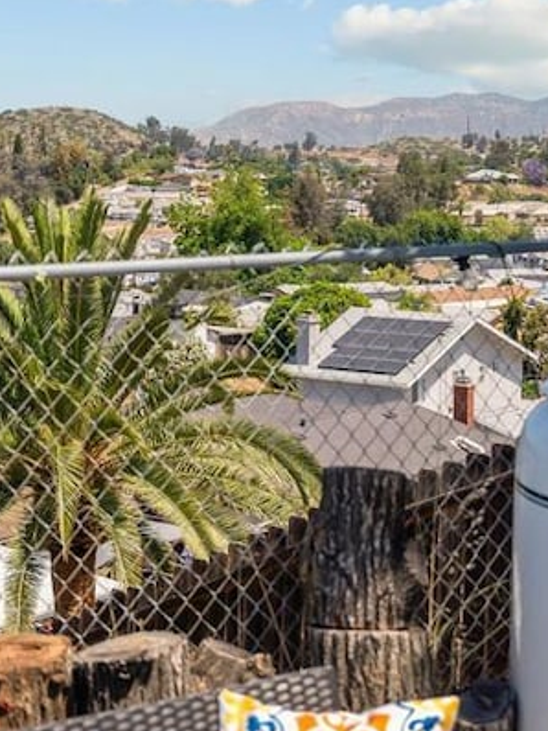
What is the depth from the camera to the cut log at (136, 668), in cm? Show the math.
Opposite edges: (70, 681), (188, 660)
True size across the line of sight ≈ 28.5 cm
Size in pixels = sqrt((188 - 70)^2 + (681 - 660)^2) = 120 px
Focal length ≈ 1320 px
Depth = focal length * true size / size in pixels = 1320 * 28.5 / 120 = 313.5 cm
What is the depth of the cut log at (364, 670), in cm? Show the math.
Opposite edges: (311, 662), (433, 662)
True size across the line of sight ≈ 32.1 cm
Size in pixels = 433 - 311 = 122 px
Depth = focal length * true size / size in pixels = 1320 * 32.1 / 122 = 347.3 cm
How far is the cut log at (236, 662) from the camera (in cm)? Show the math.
Opposite edges: (187, 668), (269, 656)
True size across the line of sight ≈ 21.0 cm
Size in pixels = sqrt((269 - 187)^2 + (668 - 656)^2) = 83 px
Depth = focal length * true size / size in pixels = 1320 * 21.0 / 83 = 334.0 cm
